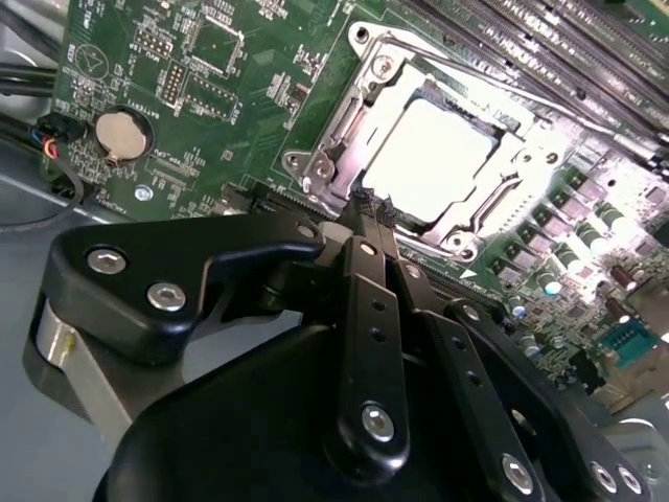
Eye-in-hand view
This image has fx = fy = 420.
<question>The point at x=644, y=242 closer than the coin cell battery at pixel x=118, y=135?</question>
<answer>No</answer>
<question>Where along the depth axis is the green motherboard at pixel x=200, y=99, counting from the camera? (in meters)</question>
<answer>~0.164m</answer>
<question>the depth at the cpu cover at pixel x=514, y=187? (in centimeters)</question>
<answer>~17.6cm</answer>
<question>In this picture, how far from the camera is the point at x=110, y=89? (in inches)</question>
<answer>~6.4in</answer>
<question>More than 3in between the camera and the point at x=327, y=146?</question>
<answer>Yes</answer>
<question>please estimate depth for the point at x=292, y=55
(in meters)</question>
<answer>~0.155m</answer>
